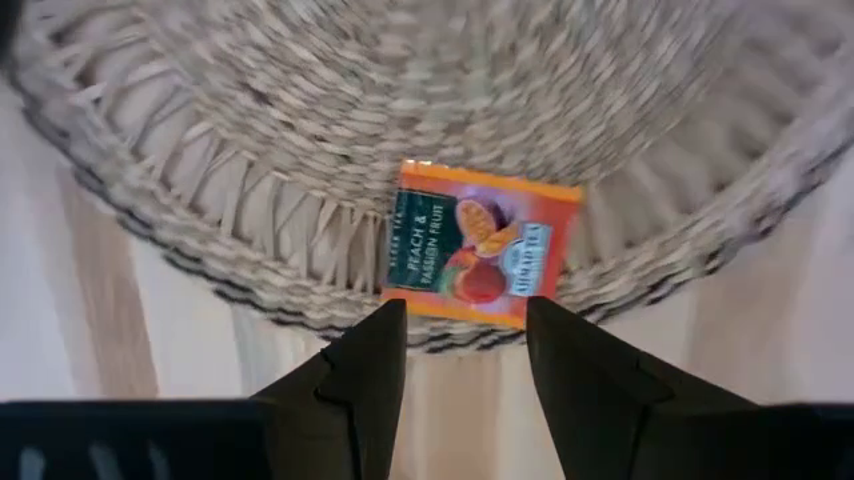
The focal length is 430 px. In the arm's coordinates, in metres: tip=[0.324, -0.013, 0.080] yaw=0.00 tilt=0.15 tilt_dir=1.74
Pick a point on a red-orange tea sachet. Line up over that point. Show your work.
Red-orange tea sachet: at (482, 246)
Going straight down, the gripper lands at: (458, 250)
Offset right in the picture ≈ 0.010 m
Offset up in the picture ≈ 0.002 m
Picture right, in the arm's axes = (cos(yaw), sin(yaw)) = (cos(0.00), sin(0.00)) = (1.000, 0.000)
Picture up, in the arm's axes = (-sin(yaw), cos(yaw)) = (0.000, 1.000)
Move = offset right × picture right + offset up × picture up = 0.010 × (1.000, 0.000) + 0.002 × (0.000, 1.000) = (0.010, 0.002) m
Target = tip + move = (0.324, -0.013) + (0.010, 0.002) = (0.334, -0.011) m
Distance to move = √(0.010² + 0.002²) = 0.010 m
Lined up already (within 0.02 m)? 0.010 < 0.02, so yes
